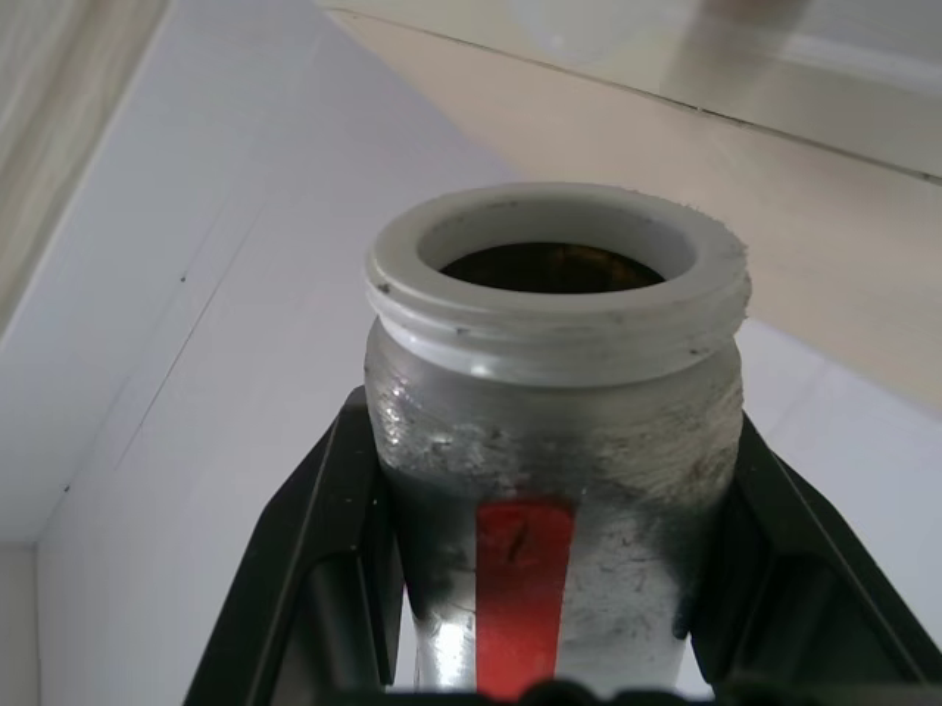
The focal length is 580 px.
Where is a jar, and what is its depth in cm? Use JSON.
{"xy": [554, 383], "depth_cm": 5.5}
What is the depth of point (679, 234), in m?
0.065
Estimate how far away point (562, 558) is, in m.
0.062
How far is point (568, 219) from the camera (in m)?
0.071
